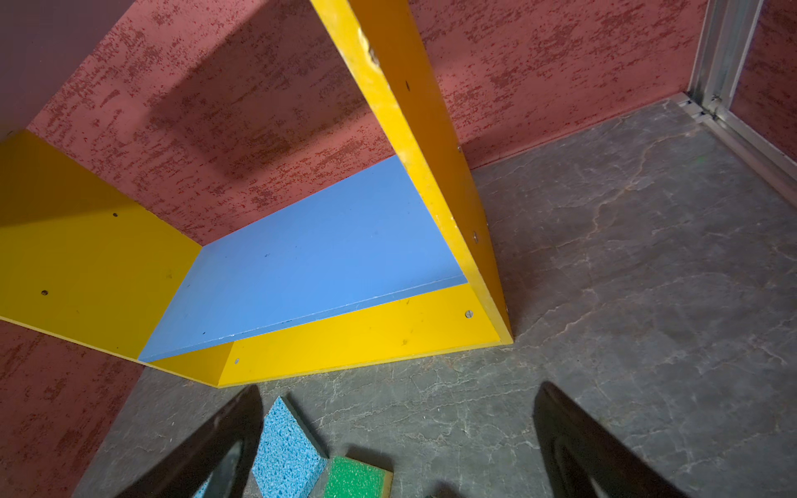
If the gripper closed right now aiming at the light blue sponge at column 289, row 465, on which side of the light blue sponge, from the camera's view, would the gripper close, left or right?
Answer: Right.
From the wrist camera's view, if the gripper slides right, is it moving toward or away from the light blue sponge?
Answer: Away from.
